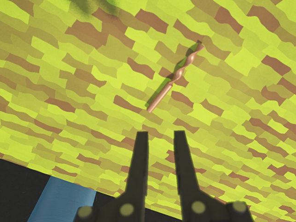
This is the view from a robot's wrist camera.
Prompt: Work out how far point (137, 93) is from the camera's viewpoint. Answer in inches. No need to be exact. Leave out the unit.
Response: 9

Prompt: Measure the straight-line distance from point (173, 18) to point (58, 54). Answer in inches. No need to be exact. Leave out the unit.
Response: 4

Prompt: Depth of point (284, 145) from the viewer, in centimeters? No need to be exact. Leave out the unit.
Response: 26

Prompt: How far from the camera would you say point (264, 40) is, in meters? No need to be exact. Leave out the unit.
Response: 0.20

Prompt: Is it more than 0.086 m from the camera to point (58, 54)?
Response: yes

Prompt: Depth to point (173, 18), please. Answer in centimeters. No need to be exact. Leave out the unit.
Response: 19

